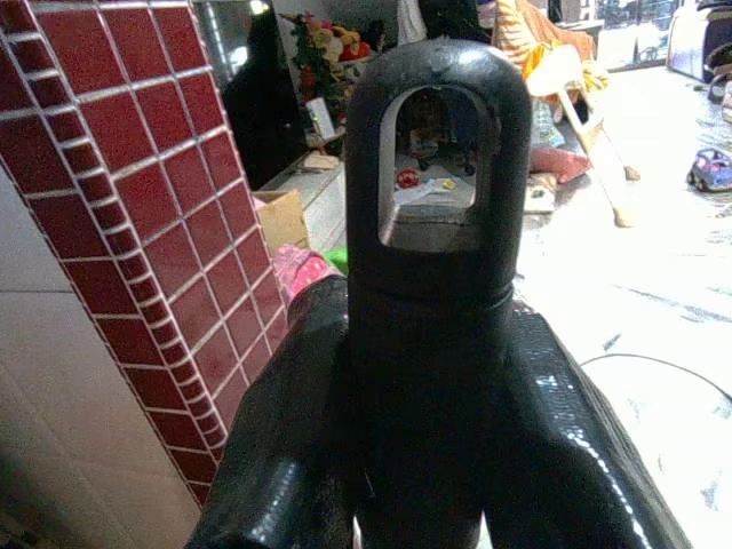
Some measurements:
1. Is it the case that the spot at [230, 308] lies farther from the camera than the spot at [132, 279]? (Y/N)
Y
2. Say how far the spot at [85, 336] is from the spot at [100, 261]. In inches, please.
4.4 inches
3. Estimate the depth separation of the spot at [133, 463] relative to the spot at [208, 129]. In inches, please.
3.9 inches
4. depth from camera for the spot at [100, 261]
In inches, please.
12.8 inches
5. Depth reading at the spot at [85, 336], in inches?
15.6 inches
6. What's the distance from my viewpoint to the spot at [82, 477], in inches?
22.3 inches
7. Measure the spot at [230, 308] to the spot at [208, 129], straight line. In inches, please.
6.3 inches
